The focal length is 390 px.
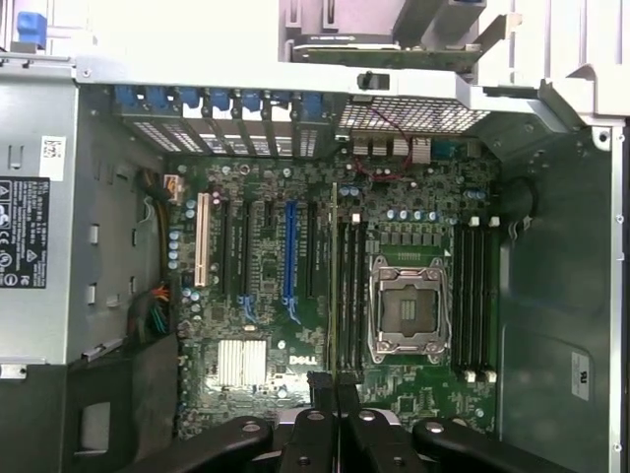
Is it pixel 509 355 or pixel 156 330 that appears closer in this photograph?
pixel 156 330

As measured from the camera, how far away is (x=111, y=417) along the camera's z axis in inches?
9.40

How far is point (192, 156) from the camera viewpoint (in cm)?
37.2

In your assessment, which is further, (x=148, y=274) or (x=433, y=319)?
(x=433, y=319)

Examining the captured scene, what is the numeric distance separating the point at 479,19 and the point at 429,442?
44.6 cm

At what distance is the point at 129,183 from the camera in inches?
11.78

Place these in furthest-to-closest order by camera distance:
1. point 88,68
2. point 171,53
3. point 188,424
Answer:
1. point 171,53
2. point 188,424
3. point 88,68

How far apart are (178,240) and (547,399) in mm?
343

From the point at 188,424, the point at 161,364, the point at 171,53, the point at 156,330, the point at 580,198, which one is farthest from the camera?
the point at 171,53

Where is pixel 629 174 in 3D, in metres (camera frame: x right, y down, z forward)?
(0.193, -0.040, 0.234)

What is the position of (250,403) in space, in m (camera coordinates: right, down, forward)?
(-0.060, 0.154, 0.367)

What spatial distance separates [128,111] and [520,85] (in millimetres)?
261

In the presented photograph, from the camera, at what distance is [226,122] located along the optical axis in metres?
0.277

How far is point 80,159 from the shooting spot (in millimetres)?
229

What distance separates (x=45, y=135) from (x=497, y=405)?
1.407 ft

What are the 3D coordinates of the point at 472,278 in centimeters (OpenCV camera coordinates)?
(15.5, 3.7, 37.8)

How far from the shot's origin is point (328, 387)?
133 mm

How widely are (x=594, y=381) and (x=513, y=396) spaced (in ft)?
0.349

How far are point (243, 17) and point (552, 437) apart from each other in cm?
46.9

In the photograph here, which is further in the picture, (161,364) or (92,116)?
(161,364)

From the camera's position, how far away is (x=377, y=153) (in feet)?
1.187

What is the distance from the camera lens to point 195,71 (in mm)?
223

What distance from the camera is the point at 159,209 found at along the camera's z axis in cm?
35.3
